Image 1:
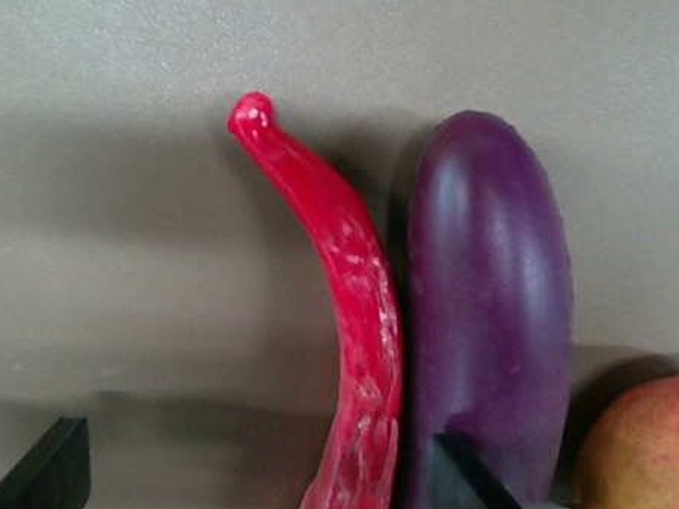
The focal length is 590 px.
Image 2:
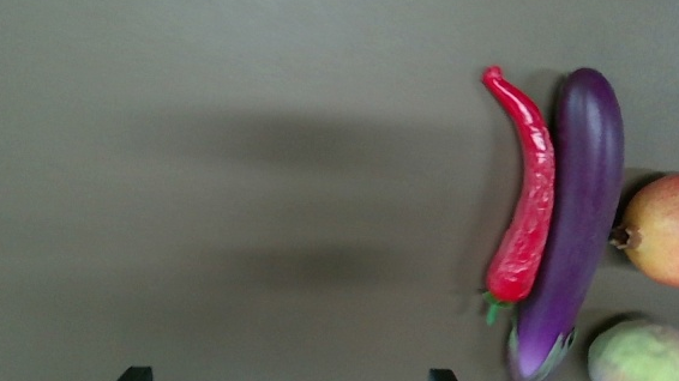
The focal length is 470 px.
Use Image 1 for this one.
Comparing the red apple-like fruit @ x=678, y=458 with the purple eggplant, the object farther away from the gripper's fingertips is the red apple-like fruit.
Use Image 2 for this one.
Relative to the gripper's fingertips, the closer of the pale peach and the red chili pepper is the red chili pepper.
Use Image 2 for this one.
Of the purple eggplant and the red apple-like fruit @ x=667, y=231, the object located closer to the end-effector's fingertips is the purple eggplant.
